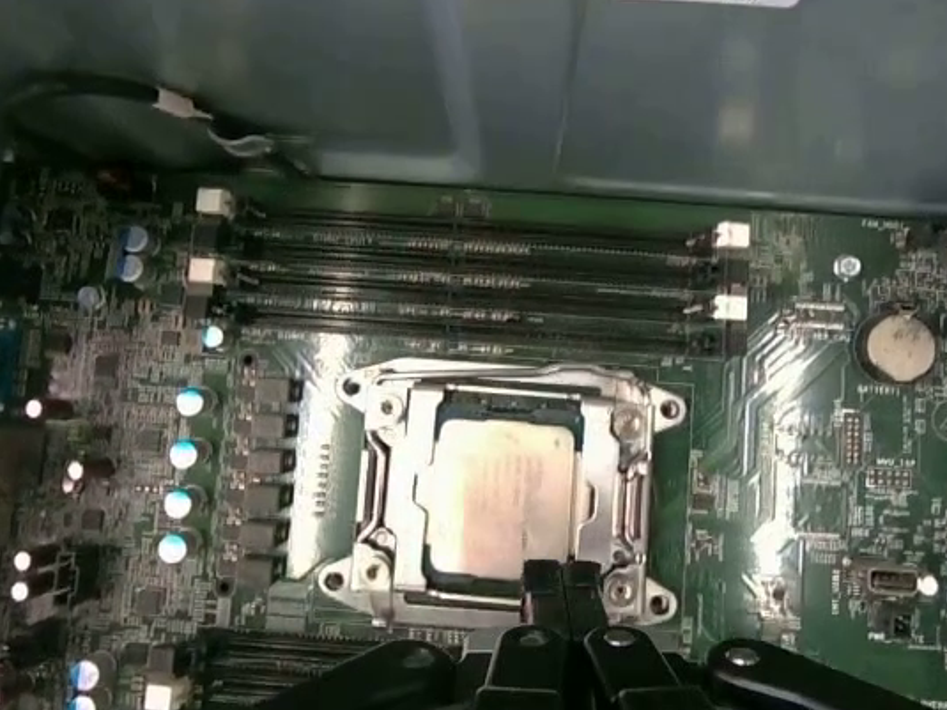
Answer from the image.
Q: Were the photo reflected across its horizontal midline, where would the silver frame cover located at (638, 422) end up, right or left?
(a) left (b) right
A: b
Q: Could the gripper sweep through the whole right half of the photo and hit the round coin battery located at (893, 347)?
(a) yes (b) no
A: a
Q: Suppose the wrist-camera picture is spun 180 degrees. Of the round coin battery located at (893, 347) or the square socket, which ends up closer to the image's top?
(a) the square socket (b) the round coin battery
A: a
Q: Rotating the picture 90 degrees counterclockwise, which would sit farther left, the round coin battery located at (893, 347) or the square socket?
(a) the square socket (b) the round coin battery
A: b
Q: Reading this photo left to right like a line of text, which comes first, the square socket or the round coin battery located at (893, 347)?
(a) the round coin battery (b) the square socket
A: b
